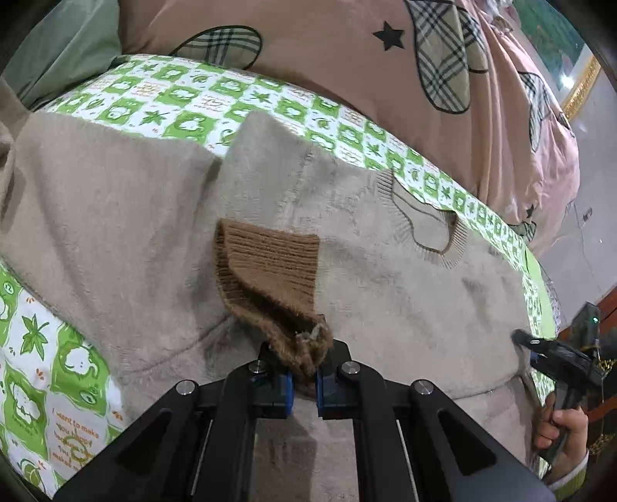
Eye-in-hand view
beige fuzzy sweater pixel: (x=386, y=294)
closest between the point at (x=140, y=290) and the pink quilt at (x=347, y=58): point at (x=140, y=290)
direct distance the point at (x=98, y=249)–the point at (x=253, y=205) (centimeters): 9.4
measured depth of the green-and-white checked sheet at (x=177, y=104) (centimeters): 17.2
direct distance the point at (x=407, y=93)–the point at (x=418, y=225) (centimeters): 20.4
